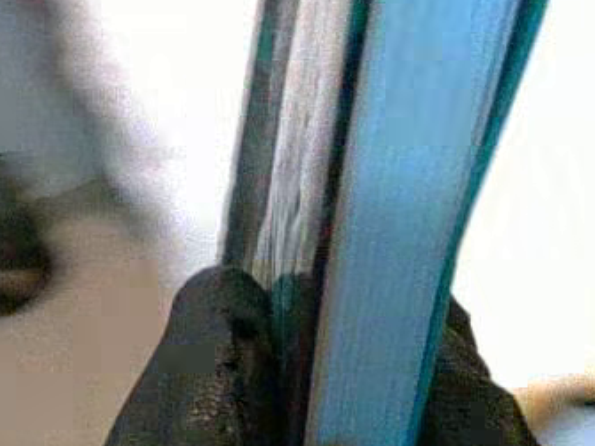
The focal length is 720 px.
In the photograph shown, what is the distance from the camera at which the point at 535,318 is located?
306 mm

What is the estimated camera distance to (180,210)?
0.51 m

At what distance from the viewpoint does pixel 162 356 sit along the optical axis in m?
0.07

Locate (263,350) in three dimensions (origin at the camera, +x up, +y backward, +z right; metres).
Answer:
(-0.013, -0.071, -0.003)

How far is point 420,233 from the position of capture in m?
0.06

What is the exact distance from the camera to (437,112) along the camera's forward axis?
0.06 metres

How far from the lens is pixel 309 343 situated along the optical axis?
0.06m

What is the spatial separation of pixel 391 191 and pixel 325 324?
0.039 feet

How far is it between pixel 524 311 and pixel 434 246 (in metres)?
0.27

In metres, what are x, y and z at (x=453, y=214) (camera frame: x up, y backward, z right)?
(0.001, -0.058, 0.012)

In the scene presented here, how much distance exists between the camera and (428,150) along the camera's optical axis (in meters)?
0.06

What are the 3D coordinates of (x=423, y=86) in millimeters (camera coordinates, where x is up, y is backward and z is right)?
(11, -57, 10)

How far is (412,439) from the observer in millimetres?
61

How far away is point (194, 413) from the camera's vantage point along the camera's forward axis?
62mm
